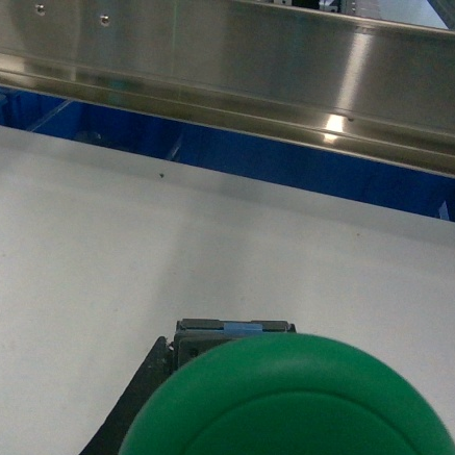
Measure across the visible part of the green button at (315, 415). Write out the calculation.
Real span ≈ 4.8 cm
Endpoints: (136, 415), (437, 415)
Span in pixels = 437 - 136 = 301 px
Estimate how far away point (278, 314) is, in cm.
34.0
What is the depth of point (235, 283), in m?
0.359
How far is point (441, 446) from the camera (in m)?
0.061
